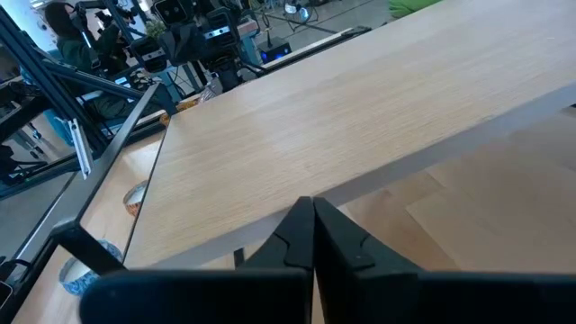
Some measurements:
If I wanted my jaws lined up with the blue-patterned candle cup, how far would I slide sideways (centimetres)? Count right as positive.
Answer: -24.4
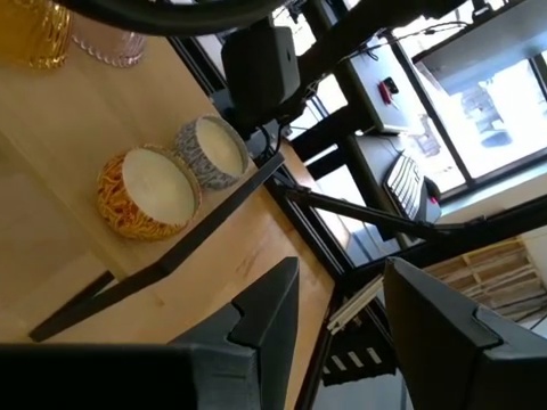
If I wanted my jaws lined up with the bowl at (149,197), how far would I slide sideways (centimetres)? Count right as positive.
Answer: -10.6
